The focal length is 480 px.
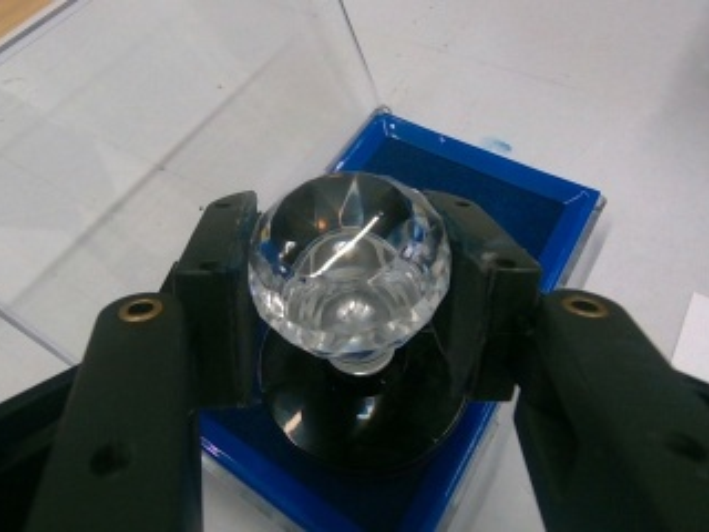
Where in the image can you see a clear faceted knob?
(348, 260)

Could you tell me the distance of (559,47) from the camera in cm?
22.7

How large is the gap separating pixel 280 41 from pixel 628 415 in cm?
23.3

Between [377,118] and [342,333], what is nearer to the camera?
[342,333]

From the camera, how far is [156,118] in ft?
0.697

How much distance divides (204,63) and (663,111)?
0.204m

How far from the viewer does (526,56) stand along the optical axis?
225 mm

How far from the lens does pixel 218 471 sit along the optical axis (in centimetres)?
12.2

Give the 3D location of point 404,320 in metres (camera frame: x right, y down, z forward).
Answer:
(0.008, 0.009, 0.085)

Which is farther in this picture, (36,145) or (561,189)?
(36,145)

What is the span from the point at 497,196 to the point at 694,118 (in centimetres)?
10.0

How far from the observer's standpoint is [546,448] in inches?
2.91

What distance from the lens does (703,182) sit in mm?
184

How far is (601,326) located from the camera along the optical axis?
74mm

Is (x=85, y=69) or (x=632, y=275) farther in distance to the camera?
(x=85, y=69)

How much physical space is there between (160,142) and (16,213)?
0.065 meters

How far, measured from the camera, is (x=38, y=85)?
0.751 feet

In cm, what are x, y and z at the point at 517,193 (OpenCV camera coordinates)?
(5.4, -2.4, 16.5)
